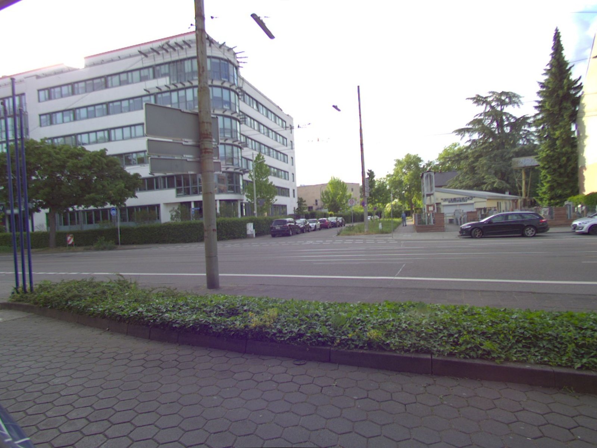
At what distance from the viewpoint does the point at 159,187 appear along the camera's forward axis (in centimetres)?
4213

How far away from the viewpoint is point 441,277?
32.6ft

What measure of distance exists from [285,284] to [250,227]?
2448 cm

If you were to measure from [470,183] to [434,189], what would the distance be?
4666 centimetres

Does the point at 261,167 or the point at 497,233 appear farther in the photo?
the point at 261,167

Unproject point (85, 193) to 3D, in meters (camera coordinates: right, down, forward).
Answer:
(-17.74, -2.50, 30.46)

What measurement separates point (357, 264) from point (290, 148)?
61.3 meters

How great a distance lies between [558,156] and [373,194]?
760 inches

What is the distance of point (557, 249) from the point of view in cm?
1418

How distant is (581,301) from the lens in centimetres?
651

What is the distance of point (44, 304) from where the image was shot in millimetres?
6928

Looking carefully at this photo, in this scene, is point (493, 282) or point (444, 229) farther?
point (444, 229)

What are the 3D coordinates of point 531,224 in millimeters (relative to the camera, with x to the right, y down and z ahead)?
(13888, 57, 22702)

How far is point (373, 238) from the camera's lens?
27.5 meters

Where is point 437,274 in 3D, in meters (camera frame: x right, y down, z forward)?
(3.87, 1.37, 10.55)

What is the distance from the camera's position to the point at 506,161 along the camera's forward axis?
2786 inches

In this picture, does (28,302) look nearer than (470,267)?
Yes

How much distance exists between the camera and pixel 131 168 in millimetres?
43183

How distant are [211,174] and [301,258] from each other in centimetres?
791

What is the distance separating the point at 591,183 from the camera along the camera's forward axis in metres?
35.7

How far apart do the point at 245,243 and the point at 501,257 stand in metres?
20.6

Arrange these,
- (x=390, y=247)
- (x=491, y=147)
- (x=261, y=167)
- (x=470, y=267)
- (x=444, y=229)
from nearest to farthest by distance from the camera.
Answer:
(x=470, y=267) < (x=390, y=247) < (x=444, y=229) < (x=261, y=167) < (x=491, y=147)

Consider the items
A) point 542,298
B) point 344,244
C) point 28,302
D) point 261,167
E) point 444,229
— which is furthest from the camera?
point 261,167
